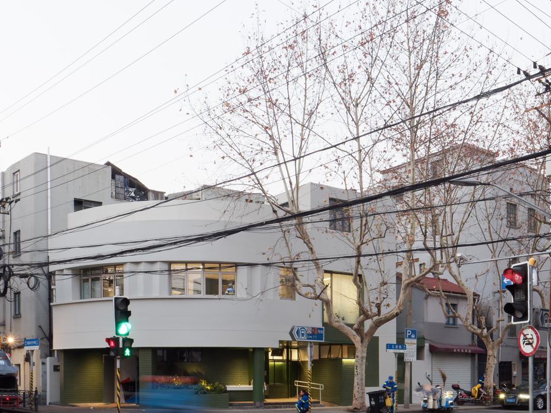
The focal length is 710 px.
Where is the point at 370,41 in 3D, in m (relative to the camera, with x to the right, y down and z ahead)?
(3.19, -5.57, 24.16)

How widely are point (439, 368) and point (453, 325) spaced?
2.65m

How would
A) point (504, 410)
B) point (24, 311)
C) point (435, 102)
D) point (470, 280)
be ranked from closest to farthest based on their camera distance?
point (435, 102) < point (504, 410) < point (24, 311) < point (470, 280)

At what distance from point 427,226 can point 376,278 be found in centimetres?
712

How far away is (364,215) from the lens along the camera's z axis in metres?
26.5

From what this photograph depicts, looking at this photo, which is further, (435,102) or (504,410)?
(504,410)

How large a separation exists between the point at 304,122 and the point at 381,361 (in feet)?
48.1

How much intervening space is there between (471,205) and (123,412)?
19958mm

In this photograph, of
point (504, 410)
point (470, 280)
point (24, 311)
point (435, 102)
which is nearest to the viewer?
point (435, 102)

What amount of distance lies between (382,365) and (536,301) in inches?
540

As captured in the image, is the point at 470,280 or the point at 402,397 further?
the point at 470,280

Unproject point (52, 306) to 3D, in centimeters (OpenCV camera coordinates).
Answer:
(-1090, 491, 3411)

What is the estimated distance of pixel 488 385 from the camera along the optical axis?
1396 inches

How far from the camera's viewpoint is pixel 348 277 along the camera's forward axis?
35.1 meters

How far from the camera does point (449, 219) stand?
4412cm

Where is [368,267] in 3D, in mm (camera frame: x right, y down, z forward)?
(4647, 3046, 35315)

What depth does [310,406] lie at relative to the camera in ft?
97.3

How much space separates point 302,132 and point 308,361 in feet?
35.5

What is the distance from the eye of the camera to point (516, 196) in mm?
17911

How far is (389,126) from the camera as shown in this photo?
14279mm

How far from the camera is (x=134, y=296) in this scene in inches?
1217

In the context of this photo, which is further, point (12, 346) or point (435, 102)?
point (12, 346)

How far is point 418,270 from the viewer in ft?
145
